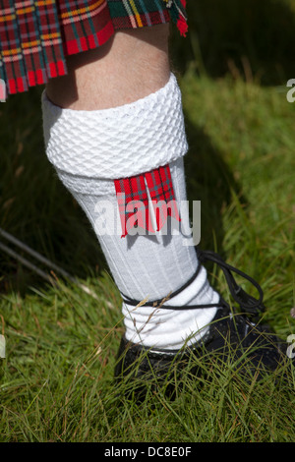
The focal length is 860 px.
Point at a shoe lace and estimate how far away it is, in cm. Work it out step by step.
Position in the image: (231, 283)
Edge pixels: (121, 294), (260, 286)
Size in pixels = sqrt((260 - 121)^2 + (294 - 286)^2) = 139 px
Physical size ≈ 19.5 cm
Depth = focal length * physical size / size in pixels = 860 * 19.5 / 139 = 120.6 cm
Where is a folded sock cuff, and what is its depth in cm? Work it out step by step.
Position in the image: (116, 136)
Edge pixels: (45, 146), (183, 126)
Size in pixels = sqrt((183 - 45)^2 + (146 - 126)^2) = 139 px
Physical size ≈ 16.3 cm
Depth = focal length * physical size / size in pixels = 860 * 16.3 / 139 = 100.8 cm
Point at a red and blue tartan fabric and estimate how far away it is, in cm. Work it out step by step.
Position in the image: (146, 201)
Edge pixels: (121, 226), (170, 172)
Size in pixels = sqrt((170 - 121)^2 + (226 - 172)^2) = 73 px
Physical size ≈ 8.8 cm
Depth = focal length * physical size / size in pixels = 860 * 8.8 / 73 = 103.7 cm
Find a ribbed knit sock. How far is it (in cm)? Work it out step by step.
Position in the image: (95, 193)
Edge pixels: (103, 110), (180, 346)
Size in pixels = sqrt((180 - 103)^2 + (346 - 110)^2) = 248 px
Physical size ≈ 30.0 cm
Depth = focal length * physical size / size in pixels = 860 * 30.0 / 248 = 104.0 cm
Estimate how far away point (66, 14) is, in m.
0.95
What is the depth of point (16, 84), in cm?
96.4
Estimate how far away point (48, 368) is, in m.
1.24
